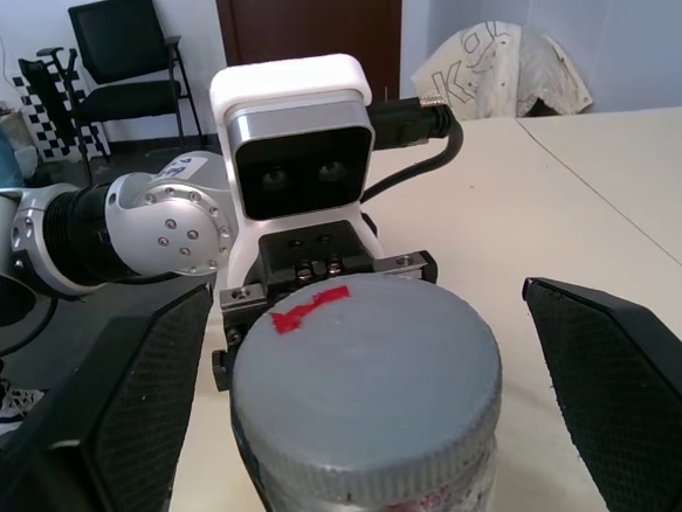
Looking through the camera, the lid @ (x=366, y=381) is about 7.7 centimeters away.
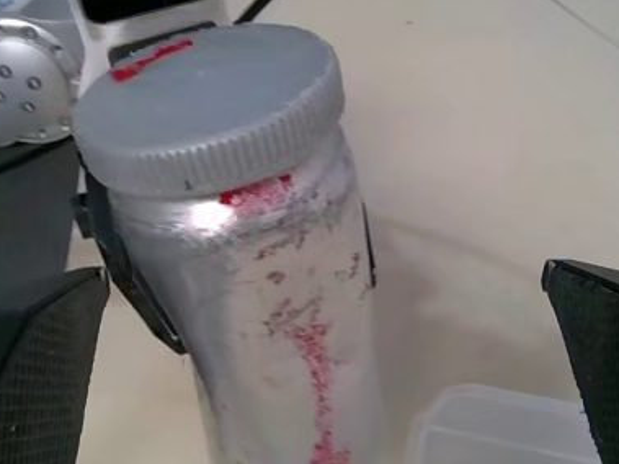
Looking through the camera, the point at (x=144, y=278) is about 12.5 centimeters away.
